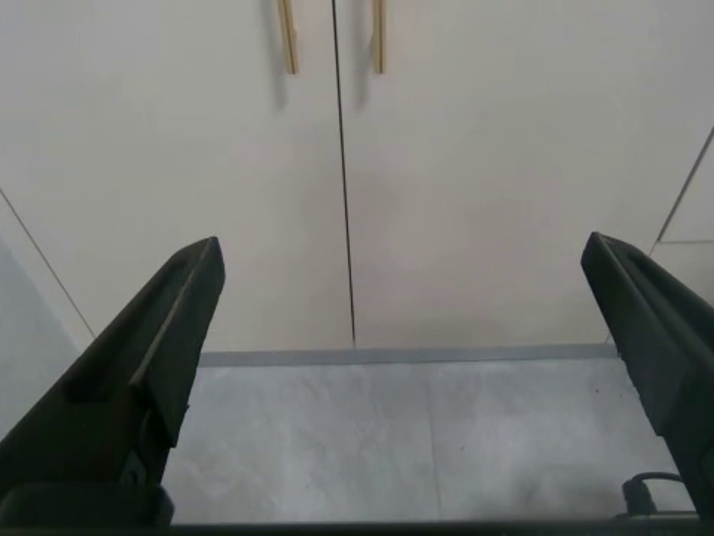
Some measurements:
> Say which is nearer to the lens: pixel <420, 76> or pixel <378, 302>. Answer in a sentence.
The closer one is pixel <420, 76>.
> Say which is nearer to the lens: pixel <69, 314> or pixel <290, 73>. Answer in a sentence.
The closer one is pixel <290, 73>.
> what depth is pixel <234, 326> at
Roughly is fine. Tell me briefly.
About 71 cm from the camera.
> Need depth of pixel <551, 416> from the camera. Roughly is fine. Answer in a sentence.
It's about 78 cm away.
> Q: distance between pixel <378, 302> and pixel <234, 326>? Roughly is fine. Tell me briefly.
Just about 21 cm.
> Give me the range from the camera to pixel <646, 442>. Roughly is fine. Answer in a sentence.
It's 75 cm away.
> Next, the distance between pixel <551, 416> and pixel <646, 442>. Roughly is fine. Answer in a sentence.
That's roughly 15 cm.
